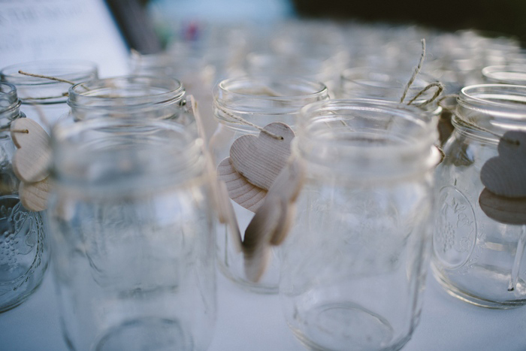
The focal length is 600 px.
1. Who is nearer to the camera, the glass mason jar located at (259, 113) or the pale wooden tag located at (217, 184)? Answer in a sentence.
Depth-wise, of the glass mason jar located at (259, 113) and the pale wooden tag located at (217, 184), the nearer is the pale wooden tag.
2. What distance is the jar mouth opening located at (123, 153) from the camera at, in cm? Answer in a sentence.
The jar mouth opening located at (123, 153) lies at roughly 30.3 centimeters from the camera.
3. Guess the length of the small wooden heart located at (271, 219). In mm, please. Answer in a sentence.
In real life, the small wooden heart located at (271, 219) is about 62 millimeters long.
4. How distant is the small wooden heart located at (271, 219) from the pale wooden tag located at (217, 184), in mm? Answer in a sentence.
The straight-line distance between the pale wooden tag located at (217, 184) and the small wooden heart located at (271, 219) is 32 millimeters.
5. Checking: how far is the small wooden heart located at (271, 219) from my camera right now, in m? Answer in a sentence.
The range from the camera to the small wooden heart located at (271, 219) is 0.293 meters.
